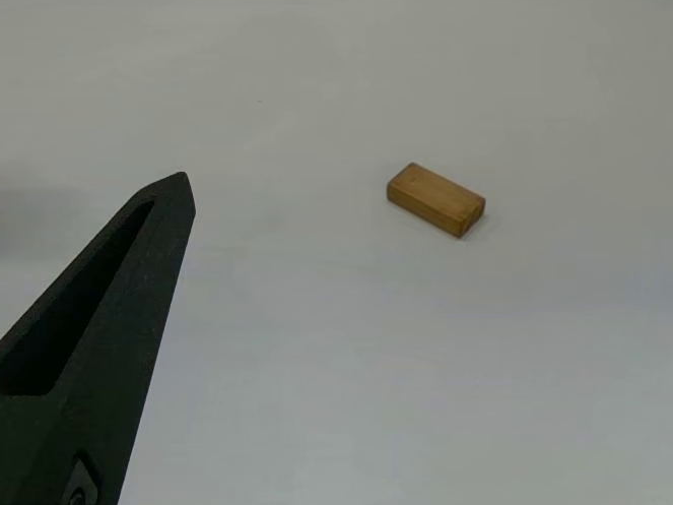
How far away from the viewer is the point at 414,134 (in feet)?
1.641

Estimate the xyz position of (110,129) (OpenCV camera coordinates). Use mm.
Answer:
(-176, -97, 522)

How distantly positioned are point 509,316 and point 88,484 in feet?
1.053

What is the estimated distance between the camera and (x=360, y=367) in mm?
357

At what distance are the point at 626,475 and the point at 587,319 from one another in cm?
9.3

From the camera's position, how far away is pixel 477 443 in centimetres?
32.3

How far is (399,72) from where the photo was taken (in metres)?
0.565

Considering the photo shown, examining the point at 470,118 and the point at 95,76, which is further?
the point at 95,76

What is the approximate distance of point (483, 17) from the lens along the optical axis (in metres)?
0.628

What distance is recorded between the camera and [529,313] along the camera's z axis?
1.231ft

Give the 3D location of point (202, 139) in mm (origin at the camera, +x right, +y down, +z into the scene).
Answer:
(-102, -87, 508)

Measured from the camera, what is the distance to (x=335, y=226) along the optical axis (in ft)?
1.426

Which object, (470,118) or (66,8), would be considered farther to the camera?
(66,8)

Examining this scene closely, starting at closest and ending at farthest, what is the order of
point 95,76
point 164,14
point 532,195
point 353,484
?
1. point 353,484
2. point 532,195
3. point 95,76
4. point 164,14

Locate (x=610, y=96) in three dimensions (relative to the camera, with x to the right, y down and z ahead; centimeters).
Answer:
(22.9, -13.1, 52.6)

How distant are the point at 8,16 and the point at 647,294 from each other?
25.26 inches

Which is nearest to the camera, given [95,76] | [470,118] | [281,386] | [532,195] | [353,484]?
[353,484]

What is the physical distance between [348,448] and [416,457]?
3.3cm

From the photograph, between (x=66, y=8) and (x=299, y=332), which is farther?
(x=66, y=8)

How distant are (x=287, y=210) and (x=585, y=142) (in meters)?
0.232

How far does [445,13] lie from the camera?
0.637 meters

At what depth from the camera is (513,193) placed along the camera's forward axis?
1.471ft

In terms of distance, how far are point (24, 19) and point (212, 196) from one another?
1.169ft
